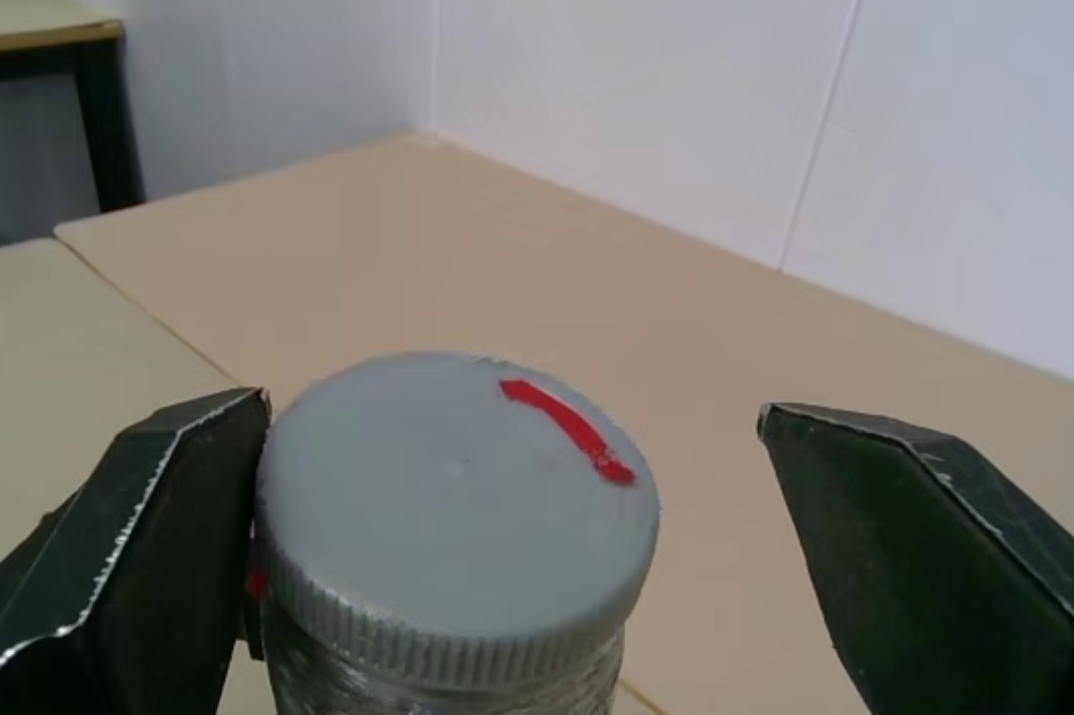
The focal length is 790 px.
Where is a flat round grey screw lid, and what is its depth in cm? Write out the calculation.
Pixel: (452, 516)
Edge pixels: (256, 507), (656, 535)
Size in pixels = √((656 - 256)² + (535 - 507)²) = 401 px
True size ≈ 4.1 cm
Depth = focal length · true size / size in pixels = 790 · 4.1 / 401 = 8.1 cm
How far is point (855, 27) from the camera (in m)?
0.571
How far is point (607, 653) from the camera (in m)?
0.079
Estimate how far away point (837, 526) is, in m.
0.082
